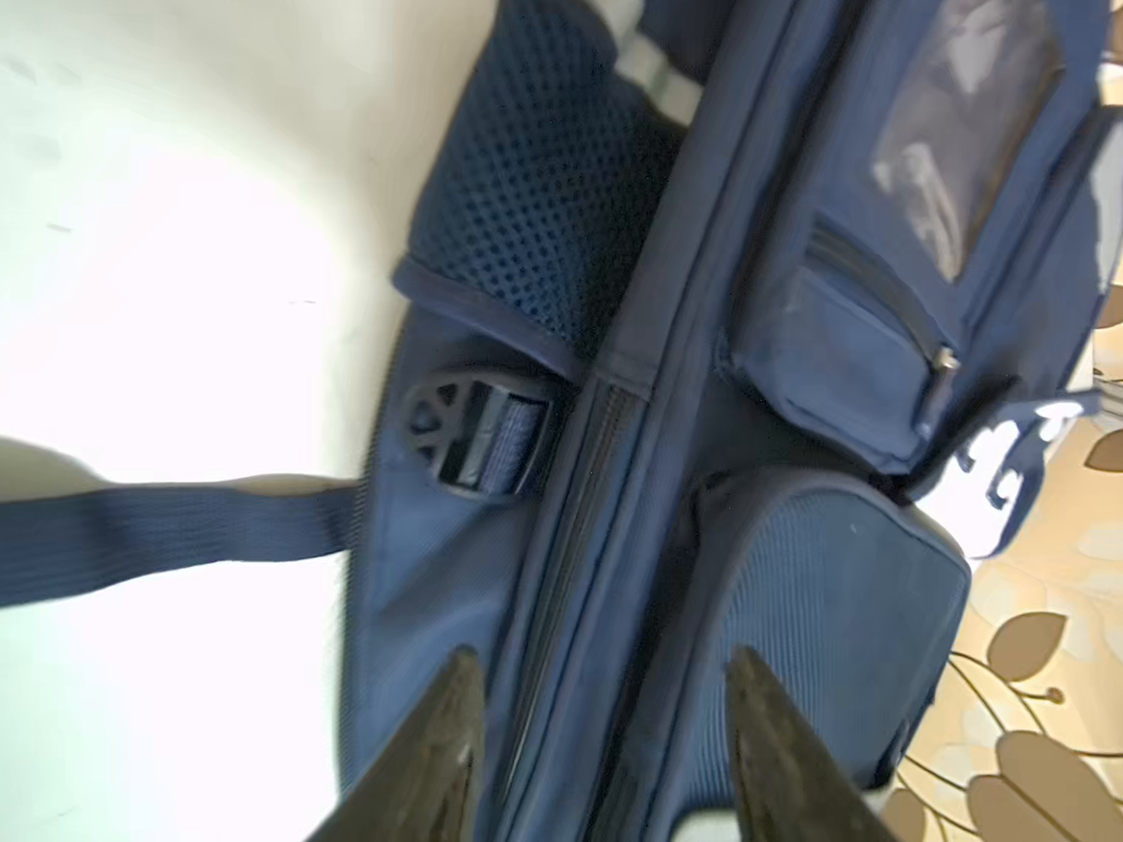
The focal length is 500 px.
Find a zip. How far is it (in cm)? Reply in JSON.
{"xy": [592, 483], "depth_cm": 13.2}
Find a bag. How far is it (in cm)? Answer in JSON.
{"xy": [727, 324], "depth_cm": 12.8}
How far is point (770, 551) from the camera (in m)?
0.14
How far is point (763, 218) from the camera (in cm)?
12.3
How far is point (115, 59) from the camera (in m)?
0.10
